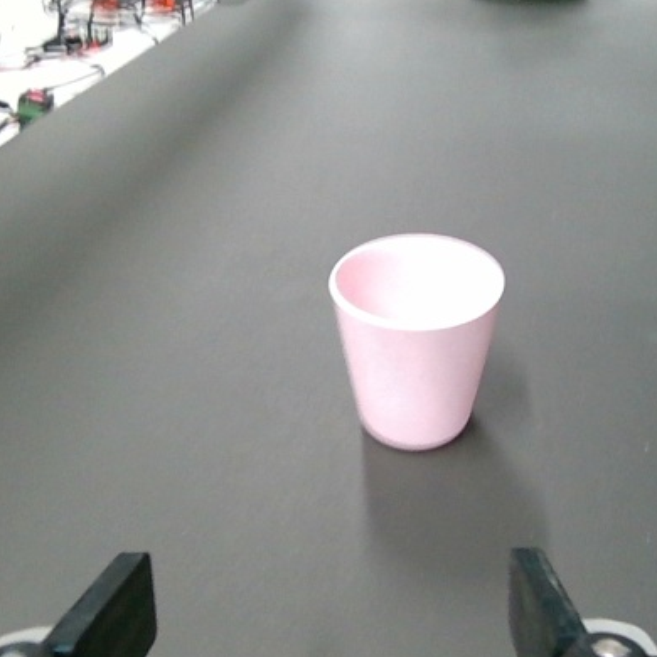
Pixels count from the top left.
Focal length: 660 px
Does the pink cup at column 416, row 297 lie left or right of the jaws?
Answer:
right
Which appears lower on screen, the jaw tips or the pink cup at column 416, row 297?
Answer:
the jaw tips
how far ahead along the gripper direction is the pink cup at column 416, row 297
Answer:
6.6 in
